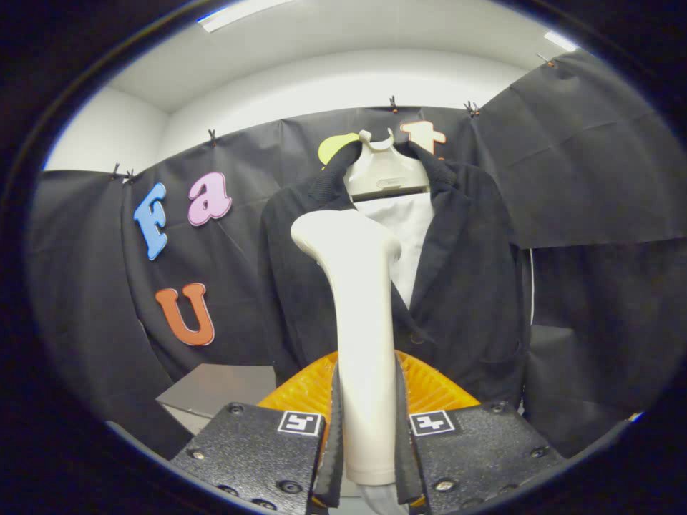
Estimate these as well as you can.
Operator: I'd like the distance from the camera to the grey flat box at x=222, y=390. (Unit: inches)
Robot: ~17.3 in
Operator: I'd like the distance from the camera to the white shirt at x=411, y=236. (Unit: inches)
Robot: ~12.6 in
Operator: I'd like the distance from the camera to the dark jacket at x=465, y=286. (Unit: inches)
Robot: ~11.7 in
Operator: I'd like the distance from the camera to the point at x=330, y=111. (Unit: inches)
Robot: ~30.5 in
Operator: I'd like the distance from the camera to the point at x=220, y=212. (Unit: inches)
Robot: ~28.9 in
Operator: I'd like the distance from the camera to the point at x=424, y=347. (Unit: inches)
Robot: ~11.3 in
Operator: The point at x=212, y=328 closer than the point at x=517, y=400?
Robot: no
Operator: Along the viewing direction, how far away is the point at x=398, y=283? (Unit: inches)
Robot: ~12.0 in
